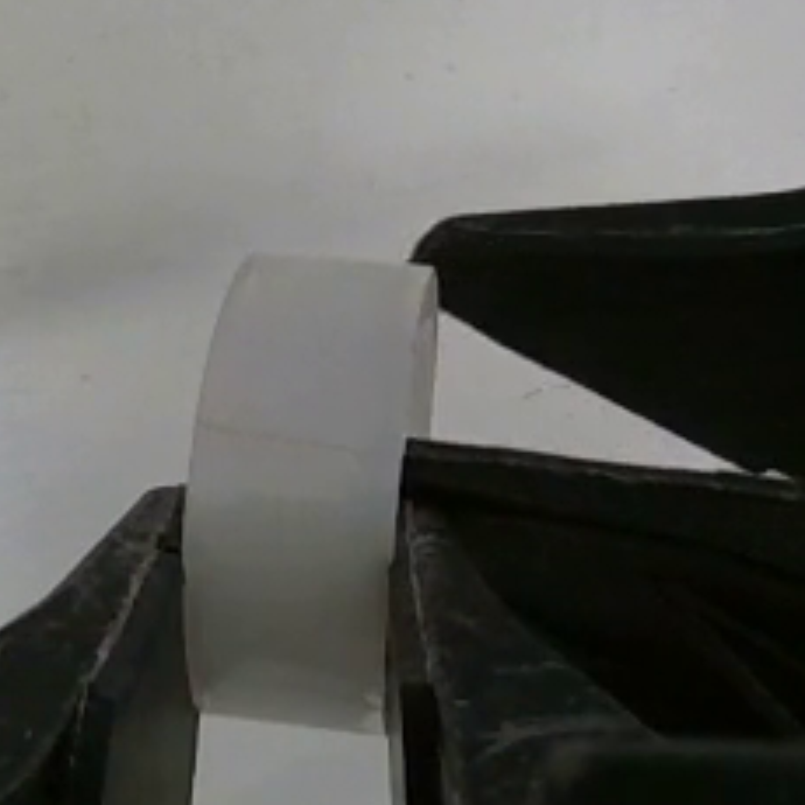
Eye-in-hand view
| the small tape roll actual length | 5 centimeters |
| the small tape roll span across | 2 centimeters |
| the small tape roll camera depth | 14 centimeters |
